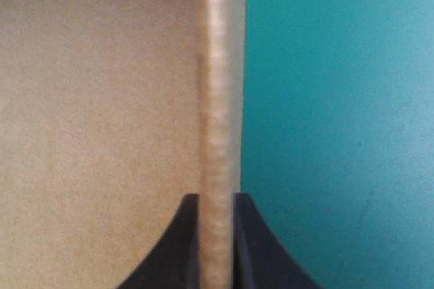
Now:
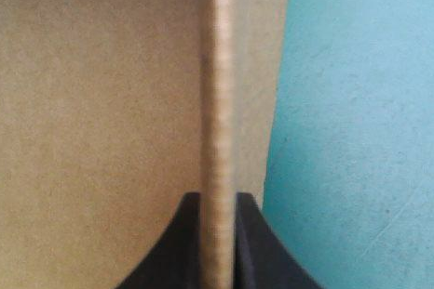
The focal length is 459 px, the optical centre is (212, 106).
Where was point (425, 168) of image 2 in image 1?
out of view
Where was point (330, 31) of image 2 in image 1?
[407, 89]
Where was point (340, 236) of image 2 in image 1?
[432, 287]
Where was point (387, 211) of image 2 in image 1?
out of view
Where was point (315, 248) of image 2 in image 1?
out of view
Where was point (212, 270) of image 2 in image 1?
moved
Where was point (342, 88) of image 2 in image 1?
[423, 142]
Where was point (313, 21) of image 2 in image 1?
[390, 82]
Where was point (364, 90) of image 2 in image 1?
out of view
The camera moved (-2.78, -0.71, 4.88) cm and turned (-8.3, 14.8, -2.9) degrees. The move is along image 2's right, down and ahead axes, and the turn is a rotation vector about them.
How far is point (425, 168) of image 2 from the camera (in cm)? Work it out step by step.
In image 1: out of view, so can't triangulate
Estimated depth ~ 30.0 cm
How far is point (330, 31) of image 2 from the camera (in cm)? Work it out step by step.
In image 1: (407, 89)
Lens distortion: small
Without the rotation = (407, 89) rotated by (8.3, -14.8, 2.9) degrees = (282, 31)
Parallax in x = 282 - 330 = -48 px
Pixels from centre = 282 - 212 = 70 px
Depth = (focal length * move right - pixels from centre * move ahead) / parallax = (459 * (-2.78) - 70 * 4.88) / (-48) = (-1276.02 - 341.6) / (-48) = -1617.62 / (-48) = 33.7 cm
